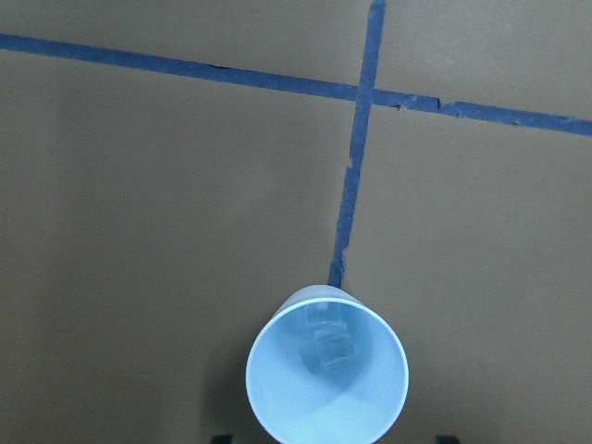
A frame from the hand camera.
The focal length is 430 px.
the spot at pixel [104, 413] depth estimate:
11.4 inches.
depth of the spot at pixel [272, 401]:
8.9 inches.
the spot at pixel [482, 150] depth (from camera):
10.9 inches.
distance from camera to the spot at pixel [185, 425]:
11.4 inches.
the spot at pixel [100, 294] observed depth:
11.2 inches.
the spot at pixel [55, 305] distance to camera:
11.2 inches.
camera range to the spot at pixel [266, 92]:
10.9 inches.
